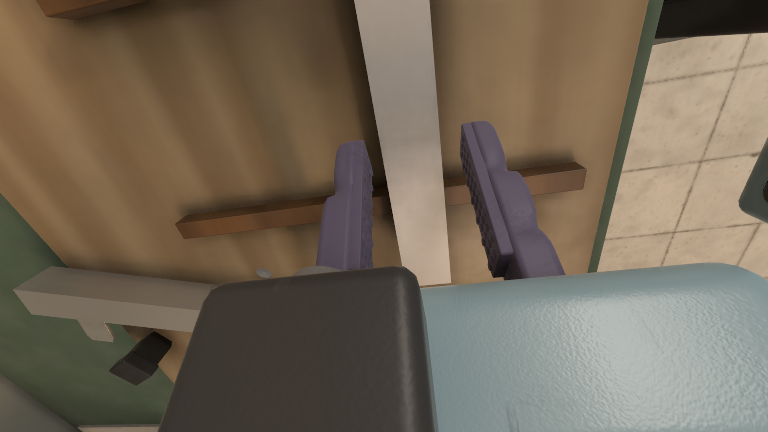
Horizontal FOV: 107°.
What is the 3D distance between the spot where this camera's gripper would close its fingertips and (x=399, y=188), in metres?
0.023

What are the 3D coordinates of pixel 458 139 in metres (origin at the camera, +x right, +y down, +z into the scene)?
(0.040, -0.041, 0.154)

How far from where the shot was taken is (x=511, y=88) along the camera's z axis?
5.53 inches

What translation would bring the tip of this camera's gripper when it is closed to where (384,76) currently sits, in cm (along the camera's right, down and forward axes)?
(0.6, -2.8, -0.9)

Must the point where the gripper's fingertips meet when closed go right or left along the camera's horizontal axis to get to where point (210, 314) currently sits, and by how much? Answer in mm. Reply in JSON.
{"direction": "left", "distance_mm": 18}

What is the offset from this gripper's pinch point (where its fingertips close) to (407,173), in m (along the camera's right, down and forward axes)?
(0.016, 0.006, 0.010)

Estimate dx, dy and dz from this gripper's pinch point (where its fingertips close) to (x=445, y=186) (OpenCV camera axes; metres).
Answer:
(0.040, 0.009, 0.041)

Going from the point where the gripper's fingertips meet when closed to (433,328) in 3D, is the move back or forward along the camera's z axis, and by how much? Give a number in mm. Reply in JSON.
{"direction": "back", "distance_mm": 64}

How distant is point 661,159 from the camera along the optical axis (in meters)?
1.009

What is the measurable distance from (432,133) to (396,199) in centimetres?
3.4

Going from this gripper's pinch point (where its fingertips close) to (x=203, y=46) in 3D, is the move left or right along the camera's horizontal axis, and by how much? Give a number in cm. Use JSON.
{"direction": "left", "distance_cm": 8.2}

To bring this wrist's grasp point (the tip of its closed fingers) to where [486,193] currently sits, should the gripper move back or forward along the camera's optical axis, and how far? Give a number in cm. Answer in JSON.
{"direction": "back", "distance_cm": 3.1}

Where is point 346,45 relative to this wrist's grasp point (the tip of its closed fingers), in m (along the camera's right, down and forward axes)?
(-0.012, -0.056, 0.019)

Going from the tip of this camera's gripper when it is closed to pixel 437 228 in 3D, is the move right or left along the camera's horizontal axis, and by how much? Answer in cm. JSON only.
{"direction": "right", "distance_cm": 3.2}

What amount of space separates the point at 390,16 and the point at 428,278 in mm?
120

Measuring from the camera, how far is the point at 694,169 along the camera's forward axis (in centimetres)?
102.0

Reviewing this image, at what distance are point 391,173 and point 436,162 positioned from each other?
0.020 m

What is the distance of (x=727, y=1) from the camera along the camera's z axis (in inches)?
17.42

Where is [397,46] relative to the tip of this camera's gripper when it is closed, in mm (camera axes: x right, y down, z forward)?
(11, -36, -14)

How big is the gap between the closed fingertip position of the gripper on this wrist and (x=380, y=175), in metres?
0.051
